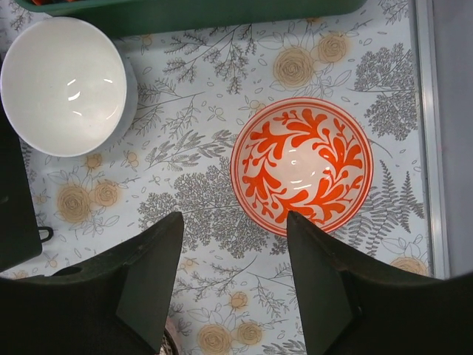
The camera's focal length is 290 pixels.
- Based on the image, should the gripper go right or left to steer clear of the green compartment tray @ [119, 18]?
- Right.
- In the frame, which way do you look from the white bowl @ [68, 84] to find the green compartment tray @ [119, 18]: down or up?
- Up.
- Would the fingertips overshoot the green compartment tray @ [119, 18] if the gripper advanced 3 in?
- No.
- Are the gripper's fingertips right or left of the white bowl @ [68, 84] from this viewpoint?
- Right.
